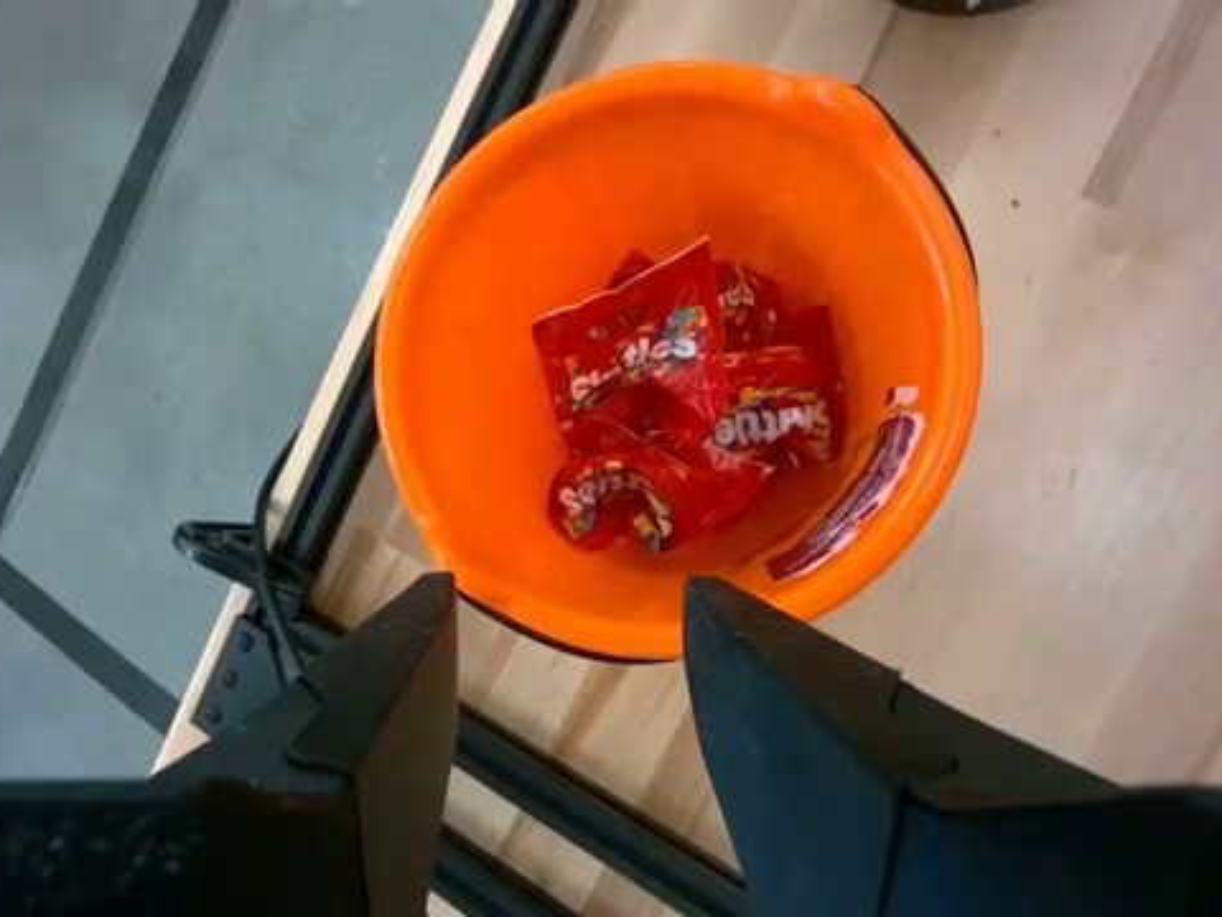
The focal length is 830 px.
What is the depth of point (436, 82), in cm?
134.2
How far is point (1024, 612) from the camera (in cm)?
31.1
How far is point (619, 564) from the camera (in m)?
0.286
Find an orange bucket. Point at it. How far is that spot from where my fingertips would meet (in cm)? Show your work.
Where the fingertips would meet: at (575, 611), depth ≈ 11.0 cm
Orange bucket: at (444, 383), depth ≈ 27.3 cm
Forward = object depth − fingertip depth = 27.3 − 11.0 = 16.3 cm
Right of the fingertips ≈ -2.8 cm
Down from the fingertips ≈ -4.7 cm
Distance = √(forward² + right² + down²) = √(16.3² + (-2.8)² + (-4.7)²) = 17.2 cm
